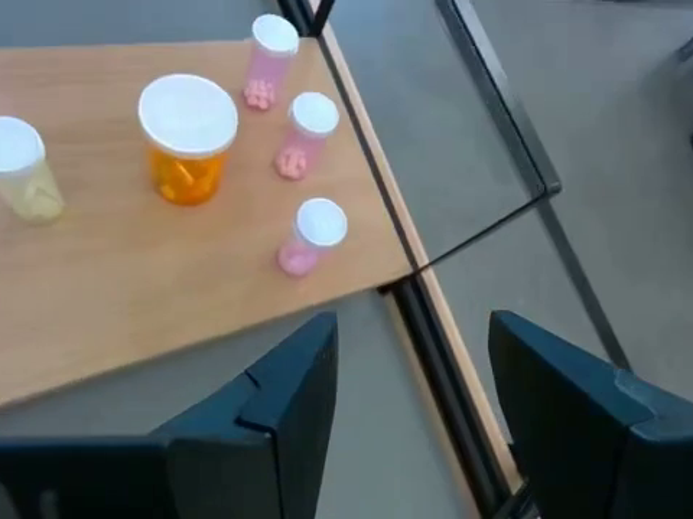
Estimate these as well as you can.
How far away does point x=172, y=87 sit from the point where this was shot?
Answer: approx. 23.2 cm
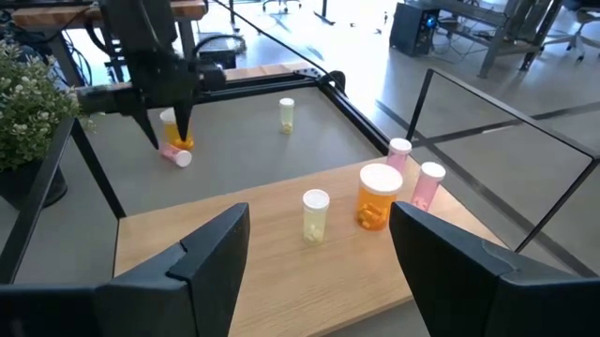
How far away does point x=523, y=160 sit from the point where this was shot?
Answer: approx. 172.6 cm
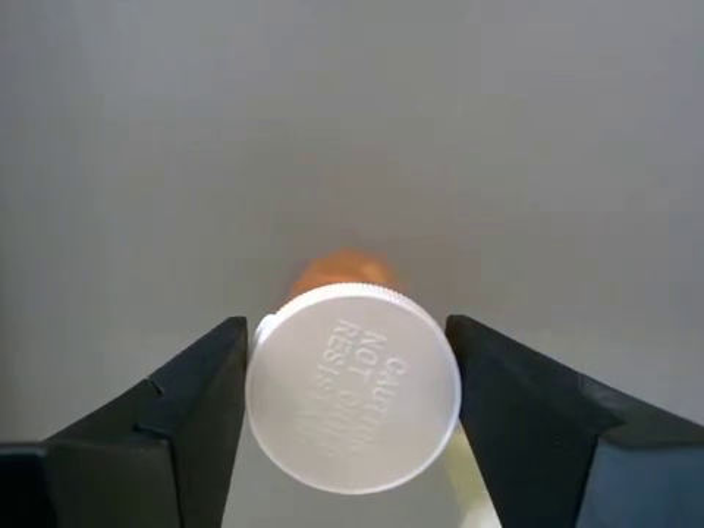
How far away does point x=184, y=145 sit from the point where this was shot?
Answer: approx. 15.6 cm
